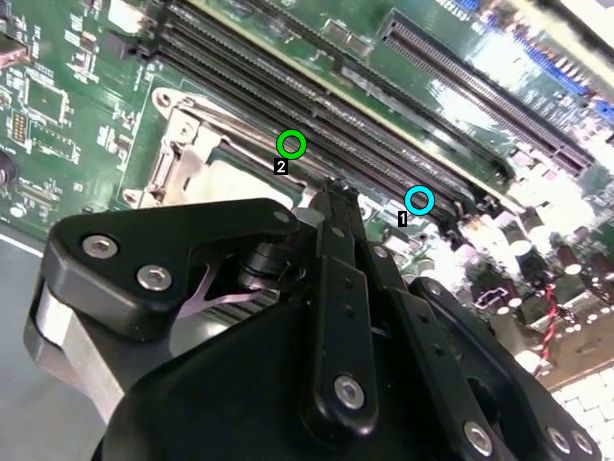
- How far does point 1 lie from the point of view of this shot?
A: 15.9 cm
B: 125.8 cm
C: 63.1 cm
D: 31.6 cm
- A
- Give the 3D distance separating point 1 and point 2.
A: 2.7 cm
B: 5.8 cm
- B
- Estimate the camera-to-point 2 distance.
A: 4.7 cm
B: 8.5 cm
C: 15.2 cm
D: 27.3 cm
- C
